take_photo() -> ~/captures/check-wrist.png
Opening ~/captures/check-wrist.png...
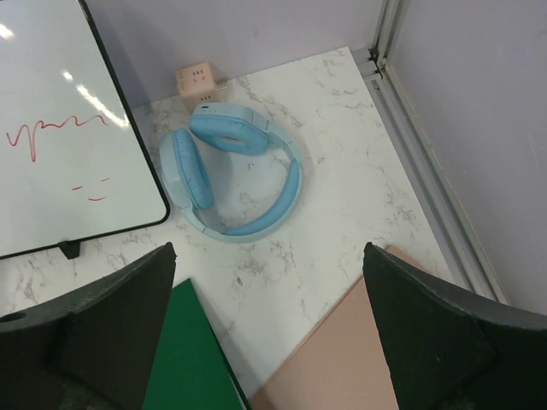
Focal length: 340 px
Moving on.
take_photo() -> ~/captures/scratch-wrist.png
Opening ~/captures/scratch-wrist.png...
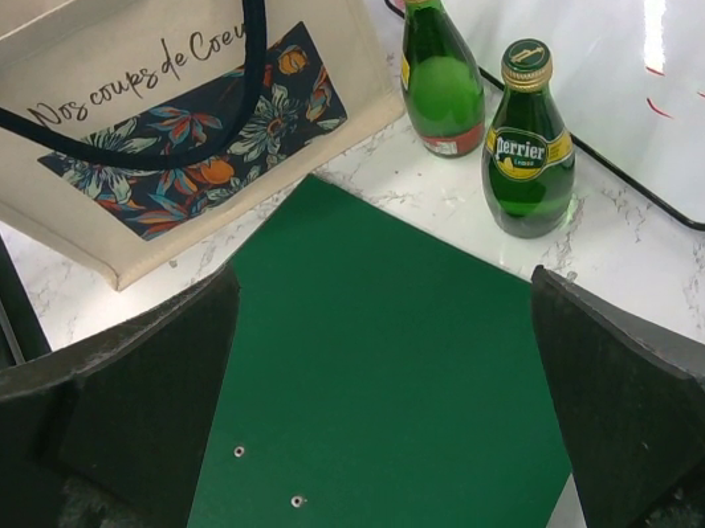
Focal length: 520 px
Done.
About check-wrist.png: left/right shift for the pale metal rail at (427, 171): right 239 millimetres
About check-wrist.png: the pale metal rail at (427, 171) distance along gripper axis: 284 millimetres
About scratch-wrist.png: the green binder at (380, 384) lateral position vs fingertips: left 4 millimetres
